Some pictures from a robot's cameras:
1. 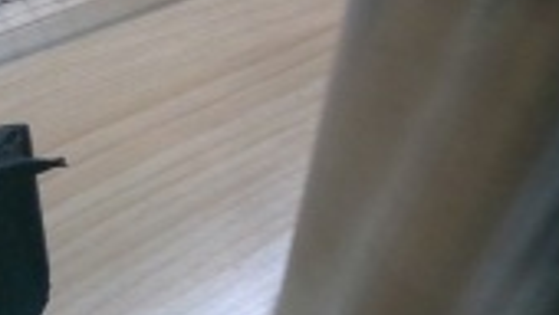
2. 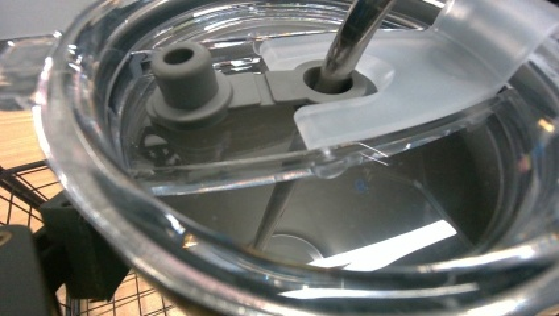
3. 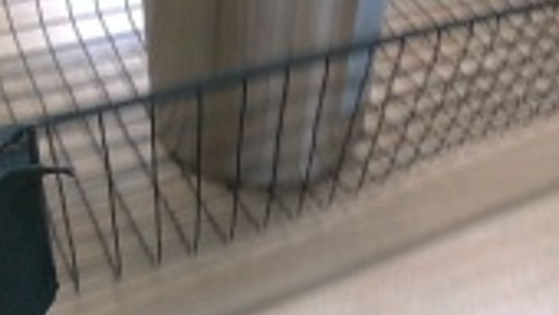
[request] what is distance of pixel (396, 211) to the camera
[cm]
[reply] 26.8 centimeters.
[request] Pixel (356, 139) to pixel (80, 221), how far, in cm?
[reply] 11.0 centimeters.
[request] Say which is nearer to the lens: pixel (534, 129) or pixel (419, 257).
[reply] Pixel (419, 257).
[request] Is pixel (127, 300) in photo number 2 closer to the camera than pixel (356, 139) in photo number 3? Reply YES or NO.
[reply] YES.
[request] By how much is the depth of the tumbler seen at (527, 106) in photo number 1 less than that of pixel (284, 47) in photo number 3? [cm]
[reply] 11.6 centimeters.
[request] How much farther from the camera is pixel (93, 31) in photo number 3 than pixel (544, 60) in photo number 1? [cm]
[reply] 23.1 centimeters.
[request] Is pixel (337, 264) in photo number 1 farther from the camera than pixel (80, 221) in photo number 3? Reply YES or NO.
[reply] NO.
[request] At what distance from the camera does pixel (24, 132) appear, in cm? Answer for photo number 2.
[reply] 24.4 centimeters.
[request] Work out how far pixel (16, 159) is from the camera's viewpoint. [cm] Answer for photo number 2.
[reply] 22.6 centimeters.
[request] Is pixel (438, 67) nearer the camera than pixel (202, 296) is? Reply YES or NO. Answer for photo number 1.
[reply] YES.
